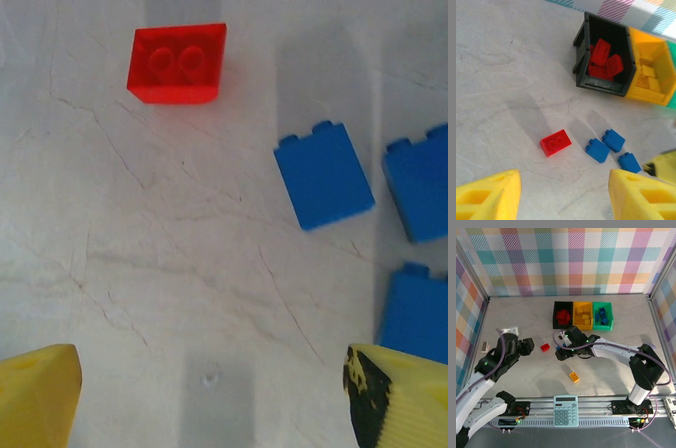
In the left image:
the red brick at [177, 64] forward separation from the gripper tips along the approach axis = 12.4 cm
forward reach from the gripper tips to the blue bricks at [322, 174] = 8.2 cm
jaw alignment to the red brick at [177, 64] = 1.5 cm left and 6.4 cm up
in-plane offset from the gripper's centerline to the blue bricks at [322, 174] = 4.8 cm right and 2.3 cm up
